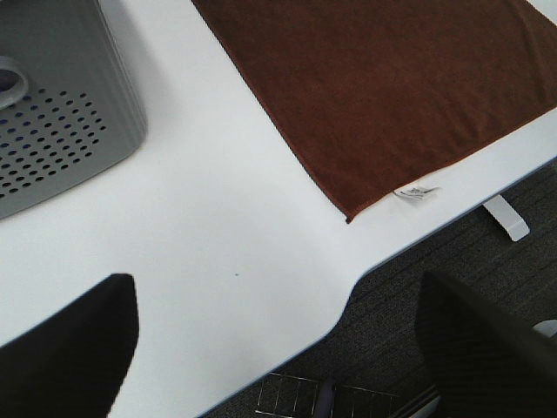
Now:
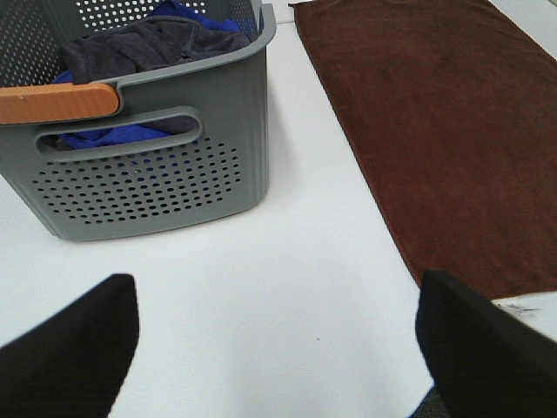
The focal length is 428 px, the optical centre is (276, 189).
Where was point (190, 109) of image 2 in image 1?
[0, 59]
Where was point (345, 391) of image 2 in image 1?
[273, 318]
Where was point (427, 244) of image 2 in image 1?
[326, 148]
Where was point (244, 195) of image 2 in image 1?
[117, 142]
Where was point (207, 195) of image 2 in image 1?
[71, 154]
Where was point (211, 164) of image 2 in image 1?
[61, 118]
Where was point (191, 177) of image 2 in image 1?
[40, 139]
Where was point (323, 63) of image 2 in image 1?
out of view
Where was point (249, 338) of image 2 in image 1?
[164, 295]
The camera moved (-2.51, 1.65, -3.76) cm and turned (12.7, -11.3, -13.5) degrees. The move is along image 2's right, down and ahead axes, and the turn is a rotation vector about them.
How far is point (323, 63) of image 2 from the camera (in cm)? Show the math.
In image 1: out of view, so can't triangulate
Depth ~ 63.1 cm
